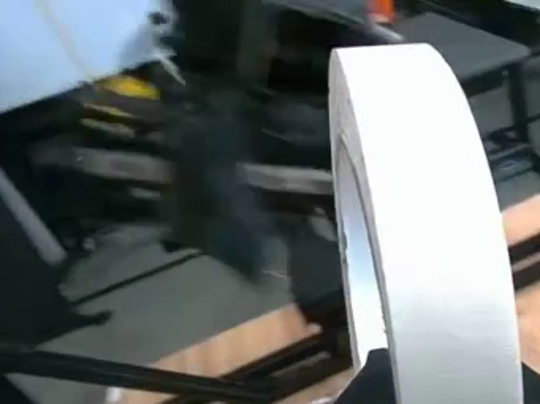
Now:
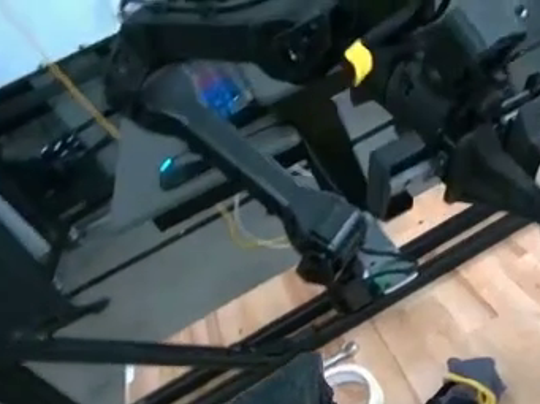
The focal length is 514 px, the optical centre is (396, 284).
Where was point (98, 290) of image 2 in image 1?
[103, 302]
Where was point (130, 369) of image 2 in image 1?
[115, 390]
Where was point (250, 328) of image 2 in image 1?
[241, 361]
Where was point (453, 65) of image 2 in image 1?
hidden
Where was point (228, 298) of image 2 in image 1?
[226, 327]
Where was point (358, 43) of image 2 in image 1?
hidden
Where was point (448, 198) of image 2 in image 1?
hidden
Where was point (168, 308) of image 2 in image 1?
[169, 327]
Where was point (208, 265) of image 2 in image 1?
[214, 288]
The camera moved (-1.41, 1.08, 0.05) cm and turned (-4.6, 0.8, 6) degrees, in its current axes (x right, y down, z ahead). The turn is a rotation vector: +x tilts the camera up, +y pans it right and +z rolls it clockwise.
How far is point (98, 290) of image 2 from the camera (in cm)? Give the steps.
Same point in image 1: (103, 302)
Lens distortion: small
With the camera's turn undone = (103, 302) rotated by (4.6, -0.8, -6) degrees = (95, 292)
Shift in x = 95 - 98 = -3 px, too small to triangulate
Depth: about 268.7 cm
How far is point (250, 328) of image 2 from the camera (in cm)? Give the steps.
Same point in image 1: (241, 361)
Lens distortion: small
With the camera's turn undone = (241, 361) rotated by (4.6, -0.8, -6) degrees = (241, 336)
Shift in x = 241 - 250 = -9 px, too small to triangulate
Depth: about 74.9 cm
